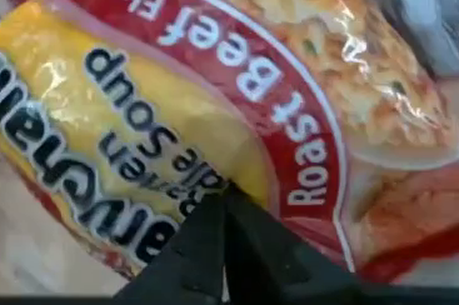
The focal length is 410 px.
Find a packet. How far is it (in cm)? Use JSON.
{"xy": [201, 66], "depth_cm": 9.3}
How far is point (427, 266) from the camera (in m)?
0.115
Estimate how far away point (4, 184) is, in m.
0.159
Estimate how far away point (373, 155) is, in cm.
10.3
